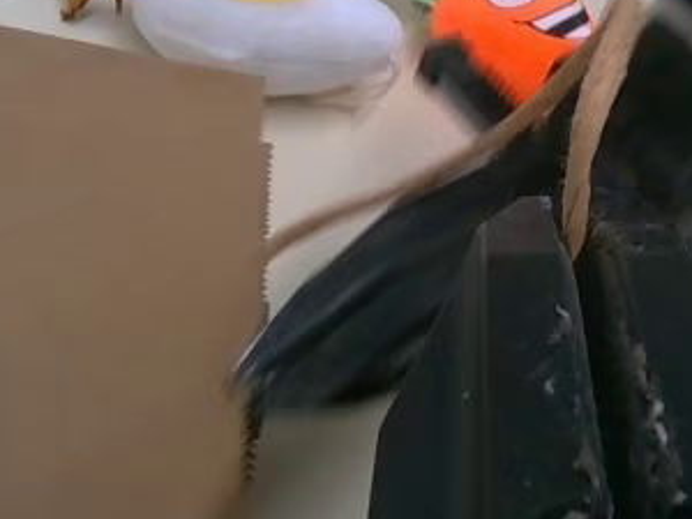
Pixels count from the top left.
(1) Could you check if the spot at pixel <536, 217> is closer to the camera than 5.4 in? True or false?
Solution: true
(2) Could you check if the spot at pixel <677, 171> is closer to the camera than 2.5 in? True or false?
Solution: false
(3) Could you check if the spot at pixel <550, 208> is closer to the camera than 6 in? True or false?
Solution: true
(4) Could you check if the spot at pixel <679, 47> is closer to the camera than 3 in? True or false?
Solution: false
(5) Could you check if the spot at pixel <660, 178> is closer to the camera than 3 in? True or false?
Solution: false
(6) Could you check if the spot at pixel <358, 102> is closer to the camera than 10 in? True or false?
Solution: false
